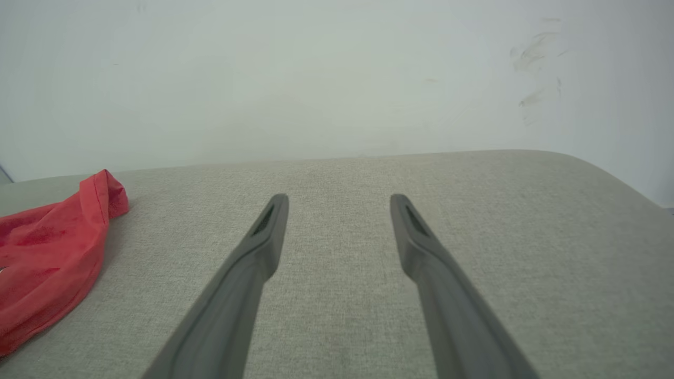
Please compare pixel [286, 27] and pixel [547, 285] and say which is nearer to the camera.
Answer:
pixel [547, 285]
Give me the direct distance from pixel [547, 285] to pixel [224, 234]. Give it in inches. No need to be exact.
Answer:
11
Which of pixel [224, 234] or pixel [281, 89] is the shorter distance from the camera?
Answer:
pixel [224, 234]
